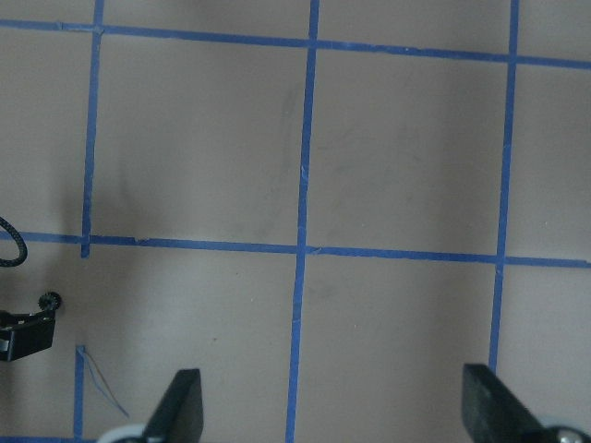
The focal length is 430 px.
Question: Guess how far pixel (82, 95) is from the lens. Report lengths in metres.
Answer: Looks like 0.485 metres.

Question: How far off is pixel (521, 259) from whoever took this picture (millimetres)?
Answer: 515 millimetres, roughly.

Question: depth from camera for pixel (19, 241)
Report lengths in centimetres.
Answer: Close to 45.4 centimetres.

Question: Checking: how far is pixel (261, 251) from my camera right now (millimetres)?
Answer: It's 501 millimetres away.

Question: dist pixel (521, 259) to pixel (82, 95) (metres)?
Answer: I get 0.546 metres.

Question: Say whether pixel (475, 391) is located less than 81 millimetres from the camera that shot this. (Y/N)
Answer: N

